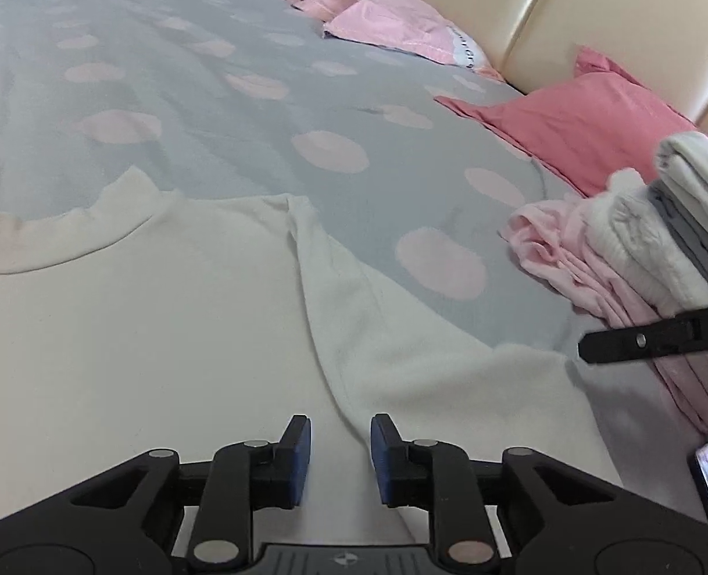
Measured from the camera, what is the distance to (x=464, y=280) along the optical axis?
29.8 cm

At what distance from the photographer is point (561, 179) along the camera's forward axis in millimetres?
545

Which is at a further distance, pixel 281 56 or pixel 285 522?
pixel 281 56

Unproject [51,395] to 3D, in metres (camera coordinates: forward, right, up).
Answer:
(0.145, -0.126, -0.043)

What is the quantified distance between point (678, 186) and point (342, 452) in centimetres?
30.5

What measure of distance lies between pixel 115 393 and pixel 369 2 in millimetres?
961

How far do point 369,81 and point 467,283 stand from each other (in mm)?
400

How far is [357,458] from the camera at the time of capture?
175mm

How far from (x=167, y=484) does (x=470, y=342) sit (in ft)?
0.592

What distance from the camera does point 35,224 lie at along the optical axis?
195 mm

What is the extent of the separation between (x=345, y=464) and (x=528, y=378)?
0.115 metres

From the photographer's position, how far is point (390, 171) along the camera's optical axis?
0.380 m

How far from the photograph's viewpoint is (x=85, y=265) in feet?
0.636

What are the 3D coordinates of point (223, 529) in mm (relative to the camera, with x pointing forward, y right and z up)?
(62, -22, -40)

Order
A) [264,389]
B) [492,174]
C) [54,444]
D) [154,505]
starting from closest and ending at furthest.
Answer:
1. [154,505]
2. [54,444]
3. [264,389]
4. [492,174]

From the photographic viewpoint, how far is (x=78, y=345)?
0.165 m

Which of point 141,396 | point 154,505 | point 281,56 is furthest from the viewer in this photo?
point 281,56

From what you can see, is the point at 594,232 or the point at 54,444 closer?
the point at 54,444

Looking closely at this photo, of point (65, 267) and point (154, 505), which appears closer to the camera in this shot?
point (154, 505)

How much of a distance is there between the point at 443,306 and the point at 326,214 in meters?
0.103

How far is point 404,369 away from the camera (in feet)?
0.675

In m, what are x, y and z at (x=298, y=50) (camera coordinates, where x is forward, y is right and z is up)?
(0.591, -0.082, 0.364)

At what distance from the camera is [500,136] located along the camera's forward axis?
57.8cm
